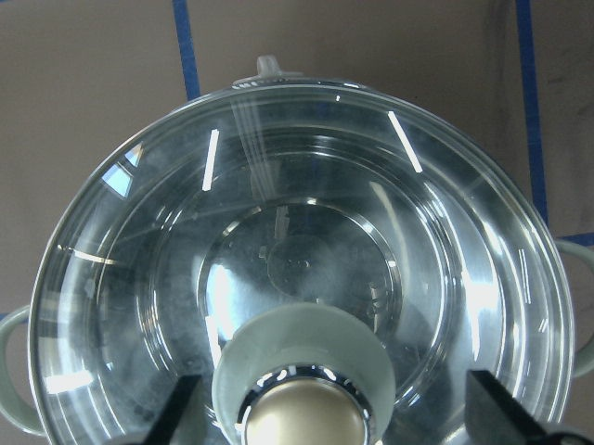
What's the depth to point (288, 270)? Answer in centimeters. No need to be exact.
The camera is 27 cm from point (288, 270).
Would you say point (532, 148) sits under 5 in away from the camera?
No.
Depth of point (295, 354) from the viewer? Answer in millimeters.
Close to 138 mm.
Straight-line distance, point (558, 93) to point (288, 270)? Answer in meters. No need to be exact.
Just about 0.23 m.
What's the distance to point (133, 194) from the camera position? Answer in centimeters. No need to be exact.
Depth: 20 cm.
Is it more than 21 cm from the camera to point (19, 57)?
Yes.
